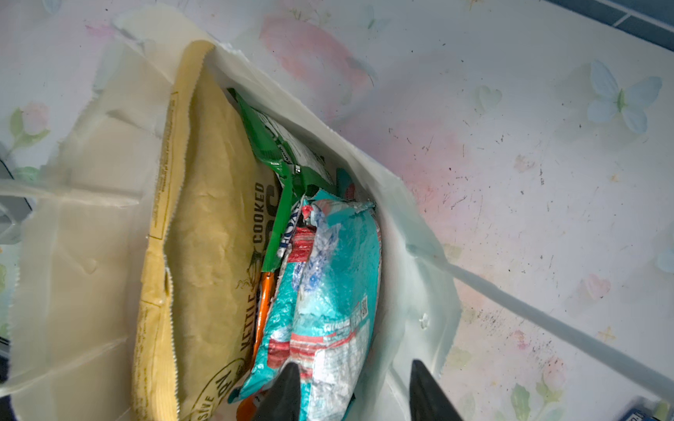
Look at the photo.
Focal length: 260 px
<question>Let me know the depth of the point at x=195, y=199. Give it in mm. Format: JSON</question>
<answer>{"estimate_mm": 137}</answer>
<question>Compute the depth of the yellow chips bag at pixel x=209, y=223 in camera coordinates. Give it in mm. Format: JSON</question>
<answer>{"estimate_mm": 144}</answer>
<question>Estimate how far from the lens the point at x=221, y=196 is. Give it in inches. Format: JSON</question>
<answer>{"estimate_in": 5.9}</answer>
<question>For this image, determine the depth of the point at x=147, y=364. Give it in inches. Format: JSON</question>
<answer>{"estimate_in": 5.1}</answer>
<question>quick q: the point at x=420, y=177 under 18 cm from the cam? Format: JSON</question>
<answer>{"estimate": false}</answer>
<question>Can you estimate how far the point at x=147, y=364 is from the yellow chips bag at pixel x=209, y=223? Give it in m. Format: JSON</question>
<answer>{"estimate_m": 0.070}</answer>
